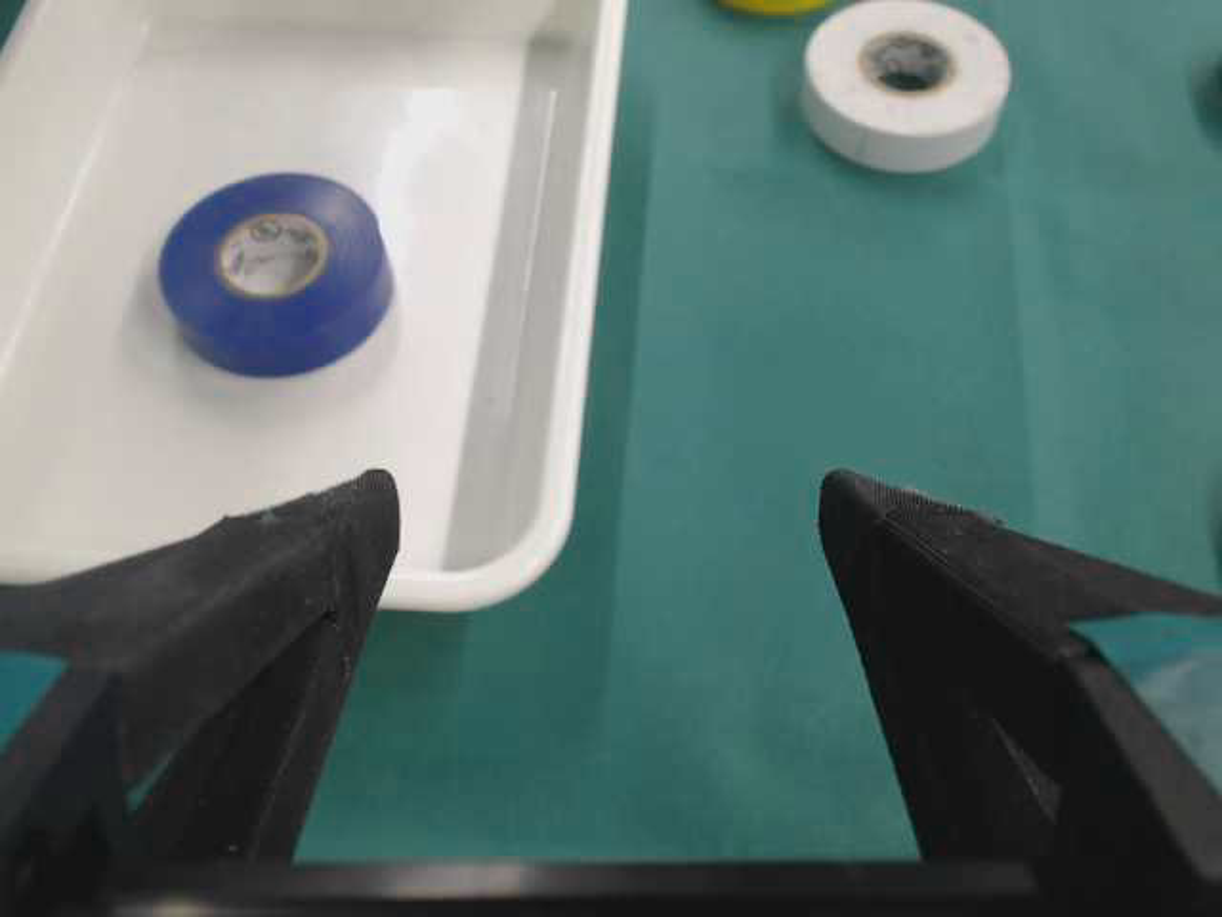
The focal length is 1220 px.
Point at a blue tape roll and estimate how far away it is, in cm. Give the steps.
Pixel: (277, 285)
Endpoints: (168, 306), (383, 244)
Span in pixels = sqrt((383 - 168)^2 + (306 - 244)^2) = 224 px
Real span ≈ 7.3 cm
Depth = focal length * real span / span in pixels = 1220 * 7.3 / 224 = 39.8 cm
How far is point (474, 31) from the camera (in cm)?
49.2
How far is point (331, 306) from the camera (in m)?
0.397
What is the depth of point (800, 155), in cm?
45.8
